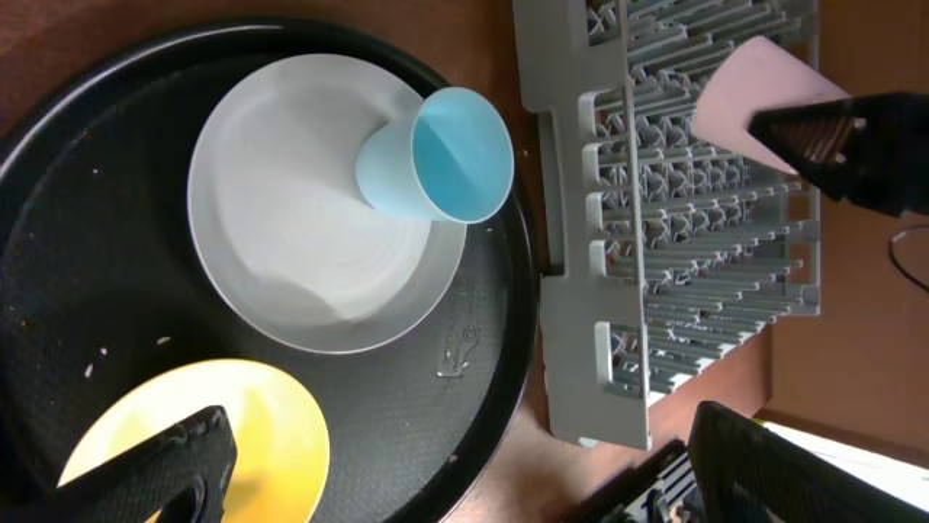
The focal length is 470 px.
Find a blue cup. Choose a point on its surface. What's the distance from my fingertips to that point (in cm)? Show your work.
Where the fingertips would meet: pixel (460, 429), depth ≈ 9.5 cm
Blue cup: pixel (433, 164), depth ≈ 33.5 cm
Ahead = object depth - fingertip depth = 33.5 - 9.5 = 24.0 cm
Right of the fingertips ≈ -2.2 cm
Down from the fingertips ≈ -10.3 cm
Distance = sqrt(ahead^2 + right^2 + down^2) = sqrt(24.0^2 + (-2.2)^2 + (-10.3)^2) = 26.2 cm
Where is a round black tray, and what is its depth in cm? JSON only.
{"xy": [105, 285], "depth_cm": 23.9}
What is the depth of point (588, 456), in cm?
50.8
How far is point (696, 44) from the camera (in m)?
0.48
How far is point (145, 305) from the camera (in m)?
0.25
